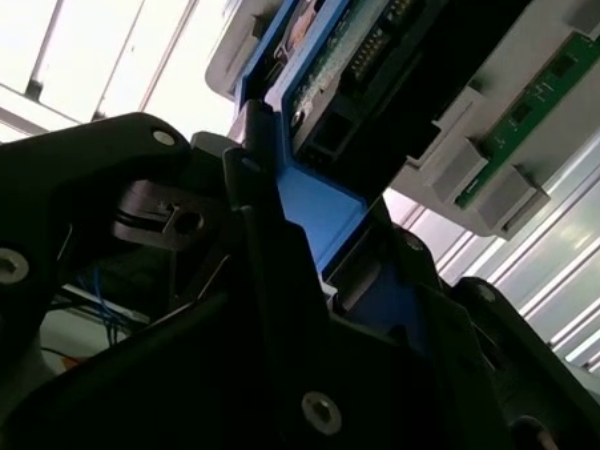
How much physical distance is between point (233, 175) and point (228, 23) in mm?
188

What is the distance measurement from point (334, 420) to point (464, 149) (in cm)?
26.1

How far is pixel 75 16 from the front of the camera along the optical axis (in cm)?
26.7

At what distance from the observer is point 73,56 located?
27.9 cm

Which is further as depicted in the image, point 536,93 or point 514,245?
point 514,245

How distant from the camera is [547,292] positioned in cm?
38.1

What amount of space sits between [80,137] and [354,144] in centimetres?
6.0

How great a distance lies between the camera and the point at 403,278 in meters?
0.11

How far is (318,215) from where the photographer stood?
129 mm

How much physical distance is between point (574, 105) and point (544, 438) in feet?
0.82

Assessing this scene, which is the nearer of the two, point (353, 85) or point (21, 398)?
point (21, 398)

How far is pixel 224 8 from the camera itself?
26.8cm

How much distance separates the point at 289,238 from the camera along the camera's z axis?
95 millimetres

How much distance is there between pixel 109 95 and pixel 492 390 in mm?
269

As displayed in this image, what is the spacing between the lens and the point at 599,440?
94 millimetres

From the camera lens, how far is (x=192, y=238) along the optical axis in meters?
0.11

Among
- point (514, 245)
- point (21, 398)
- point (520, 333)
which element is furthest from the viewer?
point (514, 245)

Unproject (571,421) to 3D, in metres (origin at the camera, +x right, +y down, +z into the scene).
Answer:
(0.048, 0.035, 0.099)

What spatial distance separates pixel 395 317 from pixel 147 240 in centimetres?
5.3

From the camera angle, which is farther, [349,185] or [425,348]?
[349,185]

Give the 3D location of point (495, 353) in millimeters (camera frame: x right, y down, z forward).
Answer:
(39, 25, 109)

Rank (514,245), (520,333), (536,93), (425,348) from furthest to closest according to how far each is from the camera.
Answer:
(514,245) > (536,93) > (520,333) > (425,348)

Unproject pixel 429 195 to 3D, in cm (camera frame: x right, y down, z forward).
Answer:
(7.7, -1.8, 32.3)
